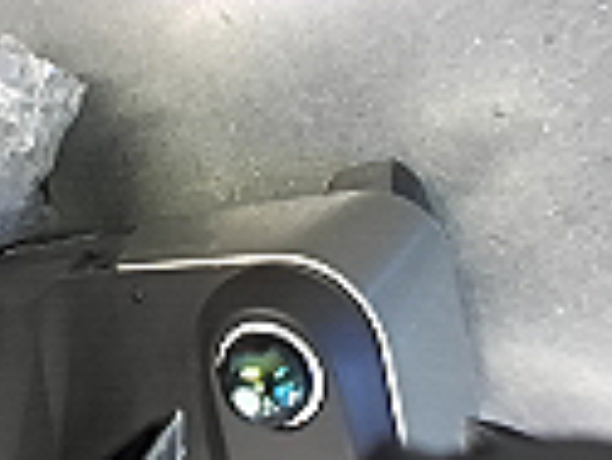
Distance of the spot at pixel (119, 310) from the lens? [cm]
25 centimetres

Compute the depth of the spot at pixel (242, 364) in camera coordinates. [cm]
20 centimetres

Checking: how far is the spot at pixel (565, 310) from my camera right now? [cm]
42 centimetres

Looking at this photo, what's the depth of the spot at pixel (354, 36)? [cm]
44 centimetres

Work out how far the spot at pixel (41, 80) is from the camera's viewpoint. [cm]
41 centimetres

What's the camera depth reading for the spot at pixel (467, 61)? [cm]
41 centimetres

